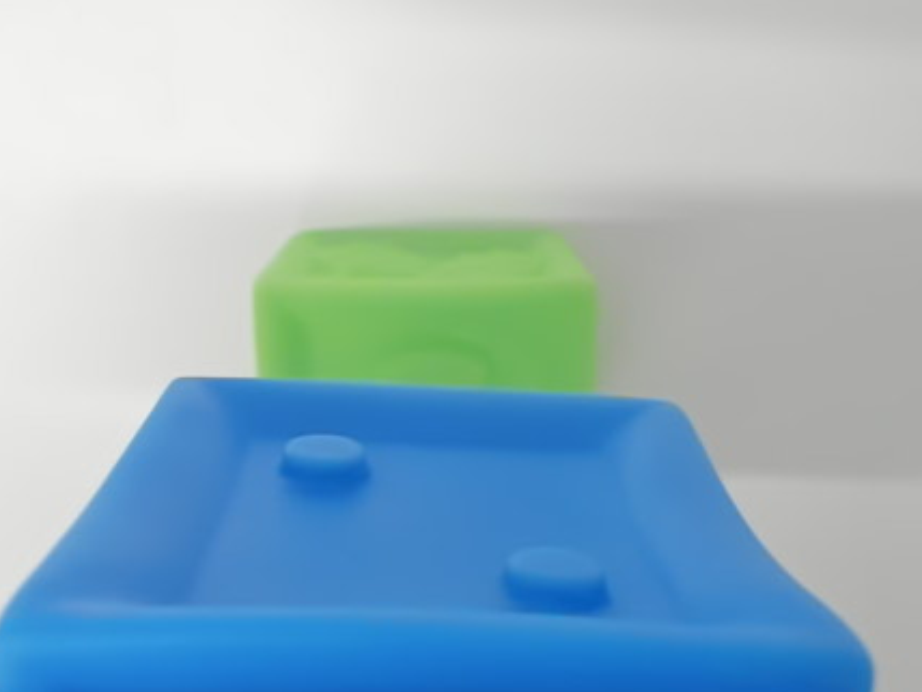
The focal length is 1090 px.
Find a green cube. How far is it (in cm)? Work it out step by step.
Pixel: (399, 307)
Endpoints: (255, 309), (595, 309)
Span in the image = 595 - 255 = 340 px
Actual span ≈ 5.4 cm
Depth = focal length * actual span / span in the image = 1090 * 5.4 / 340 = 17.3 cm
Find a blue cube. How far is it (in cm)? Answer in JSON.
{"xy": [367, 647], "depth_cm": 6.9}
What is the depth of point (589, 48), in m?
0.21
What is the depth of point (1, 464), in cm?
23.4
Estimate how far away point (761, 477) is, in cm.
23.3
